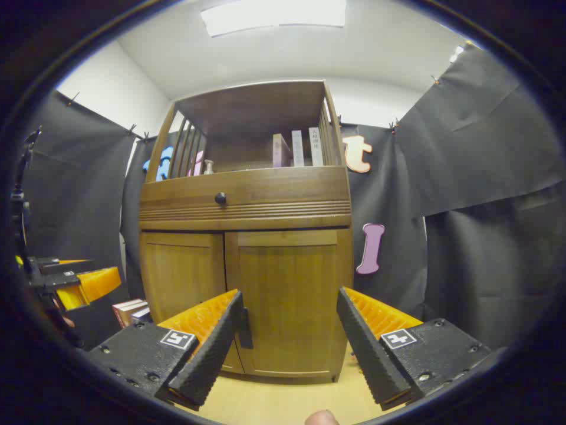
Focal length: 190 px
**Camera distance of the surface at (411, 139)?
(A) 88.2 centimetres
(B) 130.0 centimetres
(C) 191.5 centimetres
(D) 282.3 centimetres**
A

**Camera distance of the surface at (309, 203)?
(A) 21.2 centimetres
(B) 11.3 centimetres
(C) 40.0 centimetres**
C

**Camera distance of the surface at (336, 81)?
(A) 134.4 centimetres
(B) 65.6 centimetres
(C) 32.0 centimetres**
A

**Camera distance of the surface at (300, 144)?
(A) 30.8 centimetres
(B) 106.6 centimetres
(C) 70.5 centimetres
(D) 46.6 centimetres**
C

**Camera distance of the surface at (372, 177)?
(A) 55.4 centimetres
(B) 103.1 centimetres**
B

**Camera distance of the surface at (308, 296)?
(A) 75.9 centimetres
(B) 36.5 centimetres**
B

**I'd like the distance from the camera to the surface at (170, 339).
(A) 5.9 centimetres
(B) 3.4 centimetres**
A

